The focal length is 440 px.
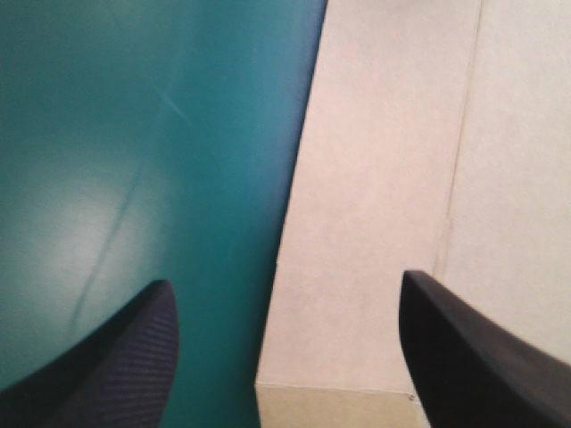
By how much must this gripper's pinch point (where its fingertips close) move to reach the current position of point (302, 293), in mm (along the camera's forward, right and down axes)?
(146, 11, 30)

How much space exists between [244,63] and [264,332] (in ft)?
0.548

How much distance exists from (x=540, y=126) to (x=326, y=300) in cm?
17.1

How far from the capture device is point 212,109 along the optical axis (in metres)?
0.278

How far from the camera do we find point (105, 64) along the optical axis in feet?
0.923

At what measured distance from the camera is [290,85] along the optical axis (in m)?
0.280

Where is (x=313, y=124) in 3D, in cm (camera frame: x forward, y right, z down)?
(27.6, 2.0, -4.2)

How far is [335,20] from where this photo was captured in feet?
0.931

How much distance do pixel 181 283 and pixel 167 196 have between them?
54 millimetres

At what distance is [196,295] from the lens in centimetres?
26.8

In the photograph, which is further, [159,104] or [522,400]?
[159,104]

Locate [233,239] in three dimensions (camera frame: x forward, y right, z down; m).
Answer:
(0.271, -0.030, 0.029)

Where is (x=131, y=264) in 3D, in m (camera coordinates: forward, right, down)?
(0.268, -0.091, 0.044)

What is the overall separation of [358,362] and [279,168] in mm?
125

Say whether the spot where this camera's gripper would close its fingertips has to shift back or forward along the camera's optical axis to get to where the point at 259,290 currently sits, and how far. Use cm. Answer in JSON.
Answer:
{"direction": "forward", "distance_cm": 15.0}

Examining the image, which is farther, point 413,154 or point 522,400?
point 413,154

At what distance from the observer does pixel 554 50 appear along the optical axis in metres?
0.282

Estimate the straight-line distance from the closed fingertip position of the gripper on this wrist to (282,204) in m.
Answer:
0.155

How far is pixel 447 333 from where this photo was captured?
0.290 feet

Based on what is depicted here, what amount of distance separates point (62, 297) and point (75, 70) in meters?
0.140

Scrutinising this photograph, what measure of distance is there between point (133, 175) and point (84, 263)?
6.1 cm

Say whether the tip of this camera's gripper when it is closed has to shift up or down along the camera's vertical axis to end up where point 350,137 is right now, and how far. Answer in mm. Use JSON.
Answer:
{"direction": "up", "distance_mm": 66}

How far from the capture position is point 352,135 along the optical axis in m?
0.276

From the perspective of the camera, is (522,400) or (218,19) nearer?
(522,400)

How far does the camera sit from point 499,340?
0.082m
